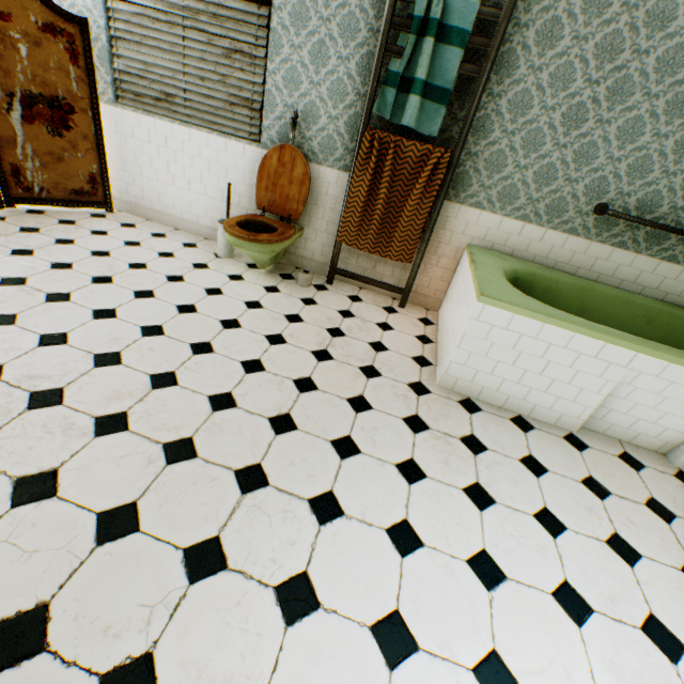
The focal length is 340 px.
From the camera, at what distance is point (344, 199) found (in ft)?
11.5

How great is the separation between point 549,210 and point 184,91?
3912 mm

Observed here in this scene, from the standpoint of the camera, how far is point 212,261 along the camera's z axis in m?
3.82

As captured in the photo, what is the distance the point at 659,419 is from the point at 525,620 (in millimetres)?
1985

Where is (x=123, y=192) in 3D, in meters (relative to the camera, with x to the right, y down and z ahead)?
(-2.76, -1.88, 4.32)

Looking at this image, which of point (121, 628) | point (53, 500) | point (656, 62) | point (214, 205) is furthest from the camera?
point (214, 205)

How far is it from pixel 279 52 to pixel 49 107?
2.48 meters

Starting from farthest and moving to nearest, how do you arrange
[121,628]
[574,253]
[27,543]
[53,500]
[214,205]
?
[214,205]
[574,253]
[53,500]
[27,543]
[121,628]

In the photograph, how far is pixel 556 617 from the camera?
5.06 feet

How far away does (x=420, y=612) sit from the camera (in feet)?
4.71

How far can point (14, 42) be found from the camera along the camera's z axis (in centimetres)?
319

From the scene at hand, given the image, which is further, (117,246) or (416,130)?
(117,246)

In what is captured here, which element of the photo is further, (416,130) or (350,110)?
(350,110)

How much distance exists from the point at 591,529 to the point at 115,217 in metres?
5.48

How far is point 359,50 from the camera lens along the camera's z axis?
120 inches

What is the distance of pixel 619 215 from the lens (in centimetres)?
299

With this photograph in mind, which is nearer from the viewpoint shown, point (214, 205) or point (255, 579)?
point (255, 579)

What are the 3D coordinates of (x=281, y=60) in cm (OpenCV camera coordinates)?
(-57, -266, 323)

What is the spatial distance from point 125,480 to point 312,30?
3.82m

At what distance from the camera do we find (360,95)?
321 centimetres

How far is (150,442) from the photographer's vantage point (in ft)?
5.93

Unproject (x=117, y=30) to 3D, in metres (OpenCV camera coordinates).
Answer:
(-2.30, -3.18, 3.50)

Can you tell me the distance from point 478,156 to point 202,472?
345 cm
